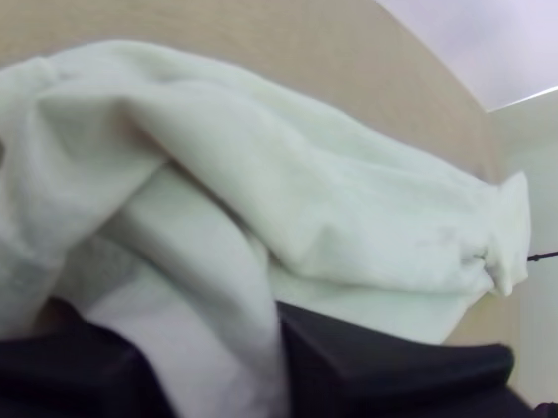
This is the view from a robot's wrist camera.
### Camera distance of pixel (236, 272)?
9 cm

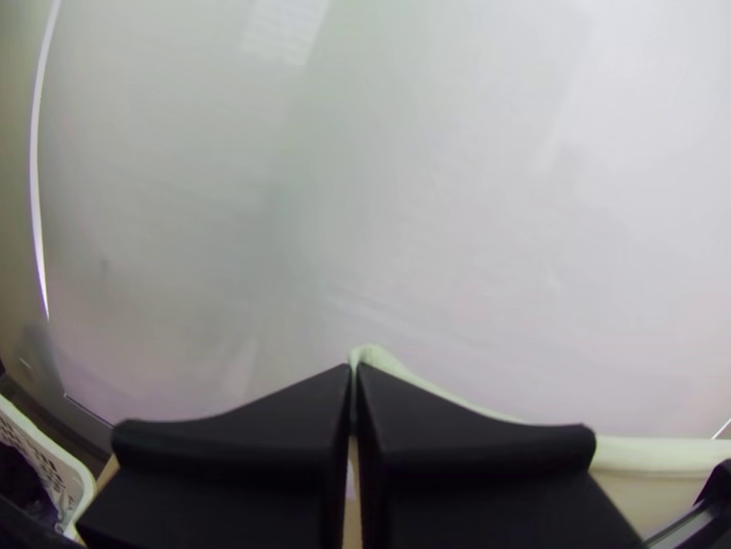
### Camera distance of pixel (163, 339)?
54 cm

